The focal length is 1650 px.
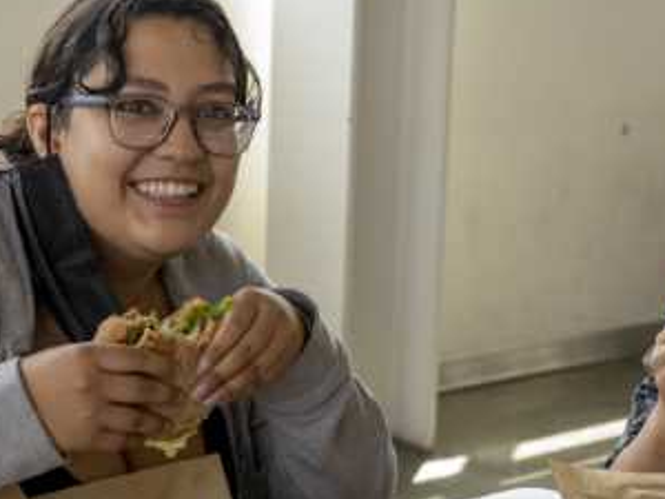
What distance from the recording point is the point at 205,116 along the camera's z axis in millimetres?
1616

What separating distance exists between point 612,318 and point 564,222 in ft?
1.57

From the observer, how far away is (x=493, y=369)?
543 cm

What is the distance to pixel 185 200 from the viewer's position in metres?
1.60

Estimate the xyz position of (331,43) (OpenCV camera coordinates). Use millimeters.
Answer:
(-1, -543, 4387)

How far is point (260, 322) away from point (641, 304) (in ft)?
14.6

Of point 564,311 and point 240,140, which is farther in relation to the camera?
point 564,311

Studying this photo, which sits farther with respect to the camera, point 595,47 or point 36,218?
point 595,47

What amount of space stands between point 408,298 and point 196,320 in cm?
302

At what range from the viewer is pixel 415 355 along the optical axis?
179 inches

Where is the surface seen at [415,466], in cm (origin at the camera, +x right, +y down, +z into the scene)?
(22, 59, 442)

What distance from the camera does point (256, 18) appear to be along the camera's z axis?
15.4 feet

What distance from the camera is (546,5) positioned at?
530 cm

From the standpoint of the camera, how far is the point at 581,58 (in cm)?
543

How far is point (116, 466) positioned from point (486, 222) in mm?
3746

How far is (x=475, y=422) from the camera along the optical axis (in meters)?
4.93

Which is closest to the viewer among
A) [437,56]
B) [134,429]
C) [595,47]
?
[134,429]

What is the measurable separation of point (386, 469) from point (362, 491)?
54 mm

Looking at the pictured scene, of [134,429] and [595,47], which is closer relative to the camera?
[134,429]

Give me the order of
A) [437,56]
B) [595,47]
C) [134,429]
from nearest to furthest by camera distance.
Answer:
[134,429] → [437,56] → [595,47]

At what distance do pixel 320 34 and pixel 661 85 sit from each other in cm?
174

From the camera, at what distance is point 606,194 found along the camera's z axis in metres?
5.62

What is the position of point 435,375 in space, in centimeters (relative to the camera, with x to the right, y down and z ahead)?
(29, 36, 463)
